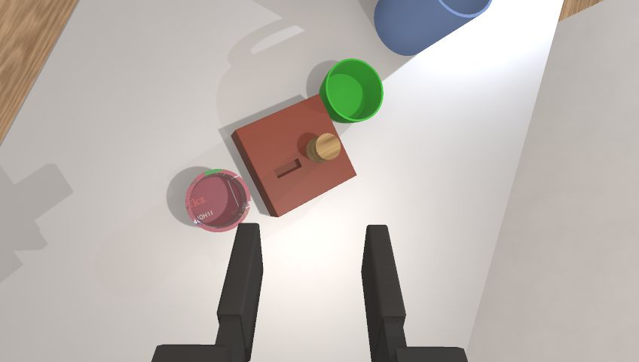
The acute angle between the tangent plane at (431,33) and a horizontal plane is 90°.
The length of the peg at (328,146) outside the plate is 3 centimetres.
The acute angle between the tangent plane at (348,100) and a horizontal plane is 0°.
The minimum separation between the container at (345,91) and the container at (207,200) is 12 centimetres.
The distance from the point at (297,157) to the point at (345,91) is 11 centimetres.
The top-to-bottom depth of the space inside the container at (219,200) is 3 centimetres.
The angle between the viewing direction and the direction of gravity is 20°.
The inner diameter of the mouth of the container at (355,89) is 6 centimetres.
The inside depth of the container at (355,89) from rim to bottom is 3 centimetres.
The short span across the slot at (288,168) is 1 centimetre.
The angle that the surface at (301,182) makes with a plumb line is 90°.
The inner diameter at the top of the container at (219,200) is 5 centimetres.
